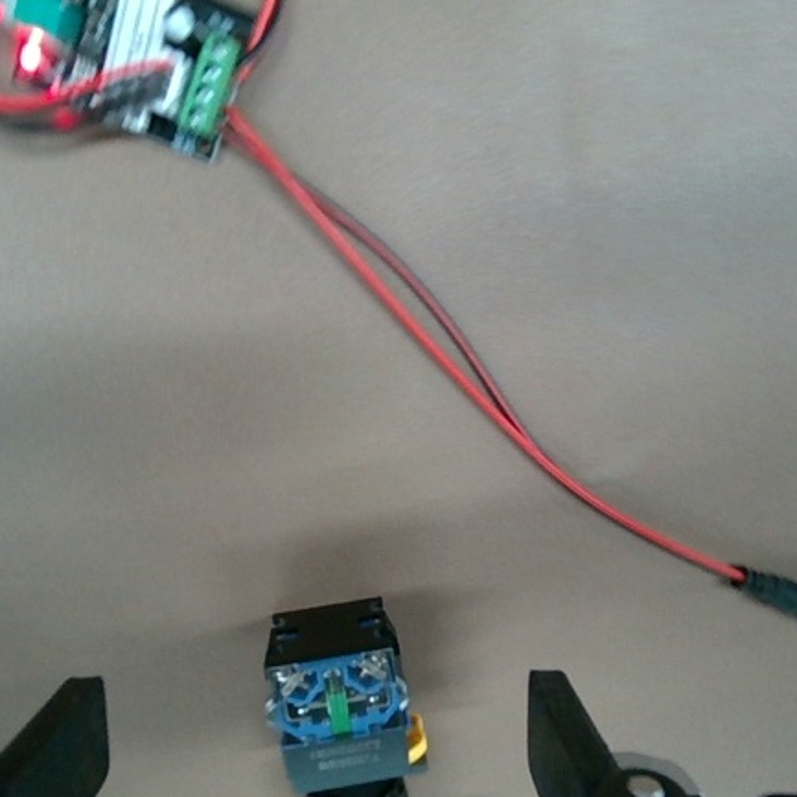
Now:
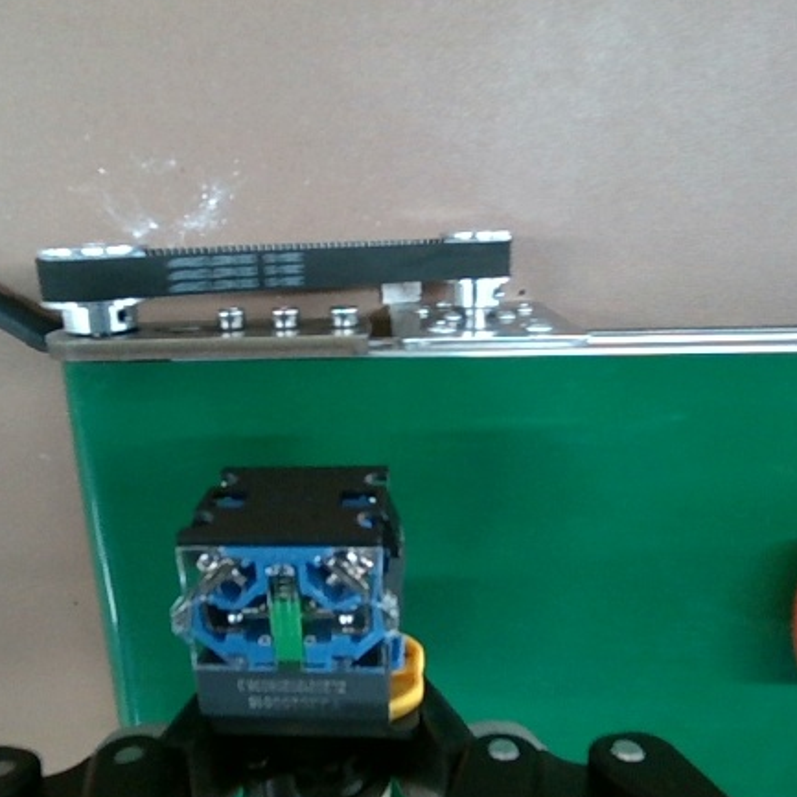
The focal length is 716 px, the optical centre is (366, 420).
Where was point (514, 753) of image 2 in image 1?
on the gripper
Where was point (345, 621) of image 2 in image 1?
moved
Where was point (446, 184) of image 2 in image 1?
out of view
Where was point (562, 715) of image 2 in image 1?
out of view
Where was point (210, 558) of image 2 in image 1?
moved
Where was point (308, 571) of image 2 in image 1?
moved
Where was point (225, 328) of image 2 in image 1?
out of view
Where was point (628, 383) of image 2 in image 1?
out of view
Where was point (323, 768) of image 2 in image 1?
moved
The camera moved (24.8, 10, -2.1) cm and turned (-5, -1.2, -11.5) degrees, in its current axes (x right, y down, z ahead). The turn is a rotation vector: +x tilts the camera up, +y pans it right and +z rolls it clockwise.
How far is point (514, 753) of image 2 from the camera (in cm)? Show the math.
Same point in image 1: it moves with the camera, so can't triangulate
Depth by eye: about 10.9 cm
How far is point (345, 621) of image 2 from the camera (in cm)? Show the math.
Same point in image 1: it moved, so can't triangulate
Depth by eye: about 11.9 cm
